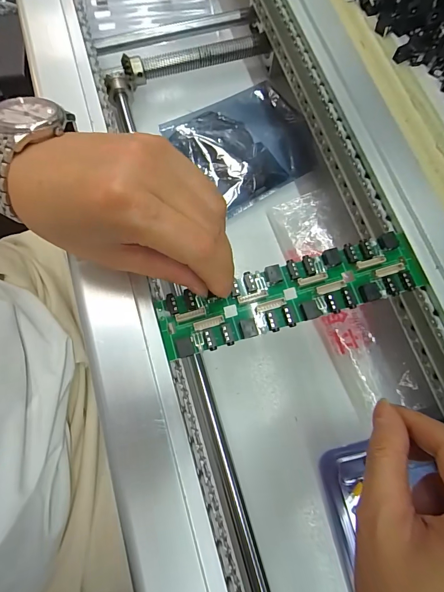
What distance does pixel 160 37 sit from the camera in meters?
0.391

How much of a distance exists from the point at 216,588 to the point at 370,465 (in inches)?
4.21

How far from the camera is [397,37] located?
0.920 feet

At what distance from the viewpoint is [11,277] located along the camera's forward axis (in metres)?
0.378

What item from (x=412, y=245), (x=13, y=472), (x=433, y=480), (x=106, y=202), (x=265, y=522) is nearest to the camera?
(x=106, y=202)

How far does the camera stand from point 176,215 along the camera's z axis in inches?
6.21

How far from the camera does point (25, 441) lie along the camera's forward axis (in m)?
0.285

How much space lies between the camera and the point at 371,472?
16.5 centimetres

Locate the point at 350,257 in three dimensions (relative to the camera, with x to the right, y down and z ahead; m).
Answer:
(0.091, -0.028, 0.234)

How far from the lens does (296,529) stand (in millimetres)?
316

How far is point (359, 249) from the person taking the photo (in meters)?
0.238

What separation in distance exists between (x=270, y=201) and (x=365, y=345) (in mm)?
177

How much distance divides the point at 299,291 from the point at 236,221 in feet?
0.498

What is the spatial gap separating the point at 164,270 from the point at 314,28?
0.858 ft

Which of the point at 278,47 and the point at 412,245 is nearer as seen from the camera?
the point at 412,245

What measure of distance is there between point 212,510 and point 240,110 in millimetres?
395

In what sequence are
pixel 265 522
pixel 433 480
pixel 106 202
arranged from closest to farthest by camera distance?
pixel 106 202 → pixel 433 480 → pixel 265 522

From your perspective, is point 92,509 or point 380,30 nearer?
point 380,30

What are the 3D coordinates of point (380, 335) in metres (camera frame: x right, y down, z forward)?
(0.151, 0.038, 0.314)

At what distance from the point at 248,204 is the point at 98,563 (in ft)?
1.305

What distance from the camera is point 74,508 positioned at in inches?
13.11

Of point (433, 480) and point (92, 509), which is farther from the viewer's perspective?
point (92, 509)

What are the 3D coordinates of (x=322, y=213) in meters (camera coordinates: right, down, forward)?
(0.104, -0.086, 0.342)
